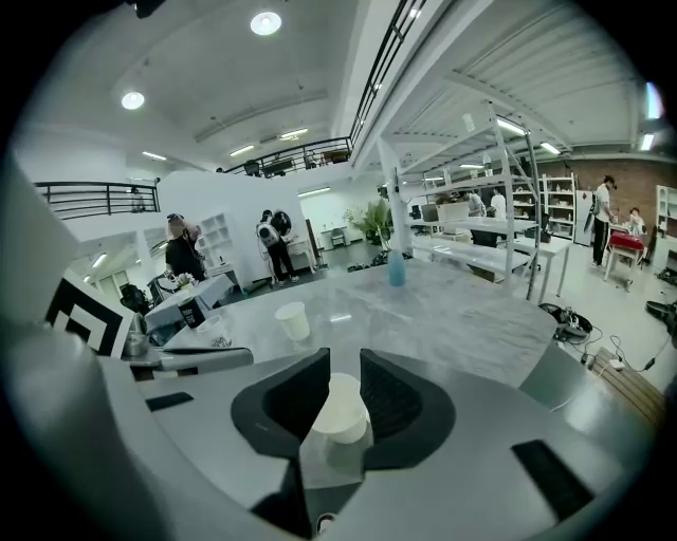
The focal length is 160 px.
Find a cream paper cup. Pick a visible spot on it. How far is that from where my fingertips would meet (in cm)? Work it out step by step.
Where the fingertips would meet: at (332, 347), depth ≈ 10.7 cm
Cream paper cup: at (293, 320), depth ≈ 33.4 cm
Forward = object depth - fingertip depth = 33.4 - 10.7 = 22.7 cm
Right of the fingertips ≈ -10.0 cm
Down from the fingertips ≈ 5.2 cm
Straight-line distance = √(forward² + right² + down²) = √(22.7² + (-10.0)² + 5.2²) = 25.3 cm
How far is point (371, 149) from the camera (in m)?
2.957
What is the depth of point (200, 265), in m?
1.541
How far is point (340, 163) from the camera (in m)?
4.487
